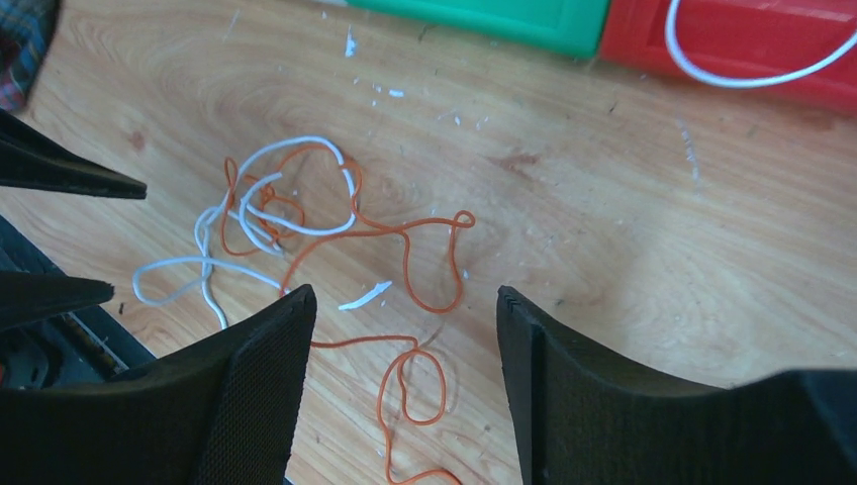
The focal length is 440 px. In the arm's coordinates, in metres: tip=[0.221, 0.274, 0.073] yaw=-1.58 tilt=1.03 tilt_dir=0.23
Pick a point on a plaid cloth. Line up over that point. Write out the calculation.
Plaid cloth: at (27, 37)
Where the gripper would land: (459, 295)
Offset right in the image ≈ -0.348 m
Offset up in the image ≈ 0.197 m
Image right, in the arm's axes = (cos(yaw), sin(yaw)) = (cos(-1.58), sin(-1.58)) = (-0.009, -1.000)
Image up, in the arm's axes = (-sin(yaw), cos(yaw)) = (1.000, -0.009)
Move = offset right × image right + offset up × image up = -0.348 × (-0.009, -1.000) + 0.197 × (1.000, -0.009) = (0.200, 0.346) m
New position = tip + move = (0.221, 0.274) + (0.200, 0.346) = (0.421, 0.620) m
Length of the move = √(0.200² + 0.346²) = 0.400 m
Lined up before the move (within 0.02 m)? 0.400 ≥ 0.02, so no
